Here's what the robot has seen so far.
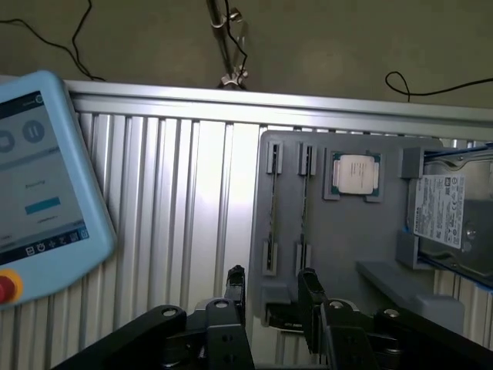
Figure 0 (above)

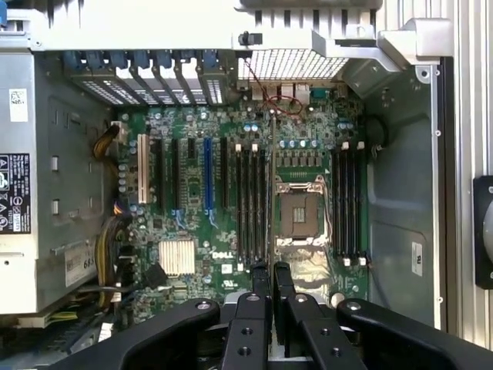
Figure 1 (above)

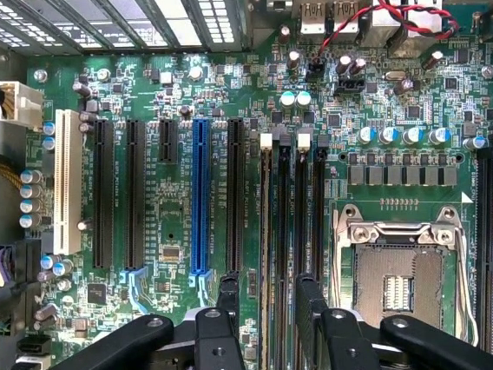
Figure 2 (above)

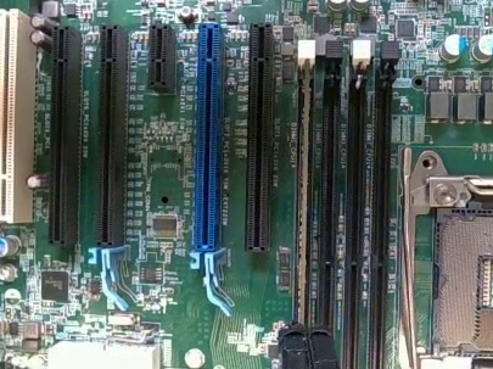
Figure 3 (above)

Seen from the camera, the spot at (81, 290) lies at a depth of 8.0 in.
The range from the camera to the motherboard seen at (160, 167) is 8.0 in.
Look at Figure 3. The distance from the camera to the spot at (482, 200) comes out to 7.3 in.
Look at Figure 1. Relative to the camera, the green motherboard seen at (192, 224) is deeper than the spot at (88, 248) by 2.6 in.
